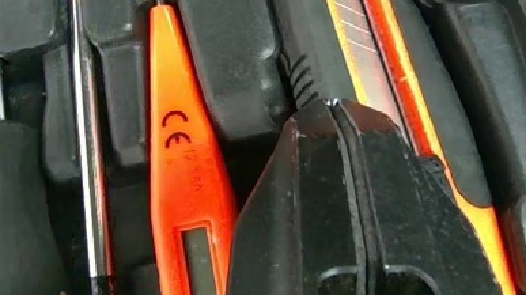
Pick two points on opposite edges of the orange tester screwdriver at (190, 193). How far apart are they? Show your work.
True span ≈ 1.6 cm
Edge pixels: (149, 195), (231, 193)
Apparent span = √((231 - 149)² + (195 - 193)²) = 82 px
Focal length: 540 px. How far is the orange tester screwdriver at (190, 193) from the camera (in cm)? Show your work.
Distance = focal length · true span / apparent span = 540 · 1.6 / 82 = 10.5 cm
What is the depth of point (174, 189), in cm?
10.6
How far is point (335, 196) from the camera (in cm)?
6.6
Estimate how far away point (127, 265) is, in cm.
11.5
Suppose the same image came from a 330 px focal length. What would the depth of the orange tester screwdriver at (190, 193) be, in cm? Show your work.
Distance = focal length · true span / apparent span = 330 · 1.6 / 82 = 6.4 cm
